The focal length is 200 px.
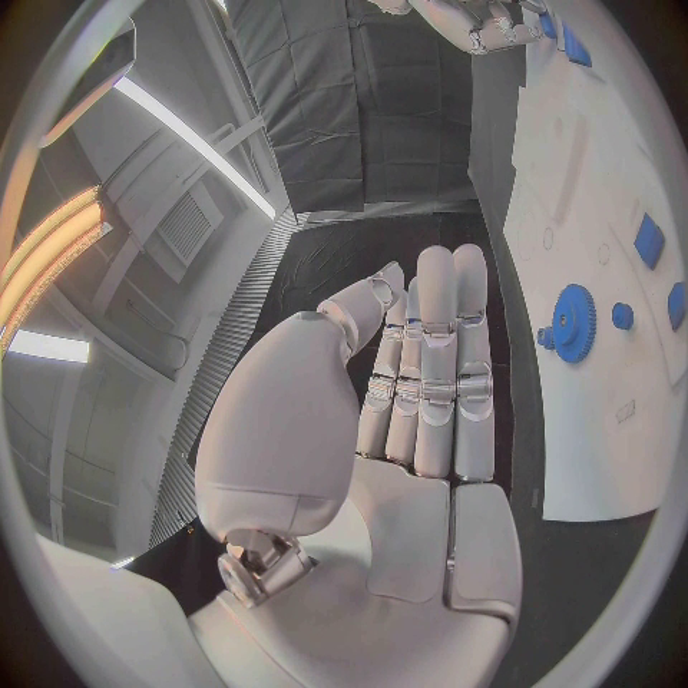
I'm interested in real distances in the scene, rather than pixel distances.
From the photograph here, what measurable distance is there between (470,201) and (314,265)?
0.94 meters

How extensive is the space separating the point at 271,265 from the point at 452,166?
1156 millimetres

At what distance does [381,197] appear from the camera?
1.03m

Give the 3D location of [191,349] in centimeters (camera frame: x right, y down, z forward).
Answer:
(-108.4, 1.6, 109.6)

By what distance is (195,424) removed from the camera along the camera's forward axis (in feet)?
2.78

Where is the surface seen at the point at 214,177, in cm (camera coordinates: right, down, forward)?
(-121.0, -122.5, 126.9)

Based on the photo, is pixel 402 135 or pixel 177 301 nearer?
pixel 402 135

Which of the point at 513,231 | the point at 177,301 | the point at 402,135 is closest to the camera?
the point at 513,231

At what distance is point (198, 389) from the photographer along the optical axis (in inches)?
37.26

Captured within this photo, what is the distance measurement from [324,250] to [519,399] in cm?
104.7

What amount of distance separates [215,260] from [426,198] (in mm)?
1658

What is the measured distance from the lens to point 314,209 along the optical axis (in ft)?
3.78

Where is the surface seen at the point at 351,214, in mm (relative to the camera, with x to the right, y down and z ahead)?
(25, -670, 1133)

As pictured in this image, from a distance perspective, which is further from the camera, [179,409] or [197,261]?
[197,261]

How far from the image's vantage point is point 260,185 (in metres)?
1.78

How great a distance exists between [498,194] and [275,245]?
1308 millimetres

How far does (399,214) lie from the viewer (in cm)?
101.1

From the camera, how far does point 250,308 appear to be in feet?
3.47

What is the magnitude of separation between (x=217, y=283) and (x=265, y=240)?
1.548ft

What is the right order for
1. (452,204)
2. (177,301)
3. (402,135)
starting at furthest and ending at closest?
(177,301) → (452,204) → (402,135)

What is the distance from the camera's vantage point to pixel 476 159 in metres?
0.40

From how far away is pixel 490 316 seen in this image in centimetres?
63.8

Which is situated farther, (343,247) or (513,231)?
(343,247)
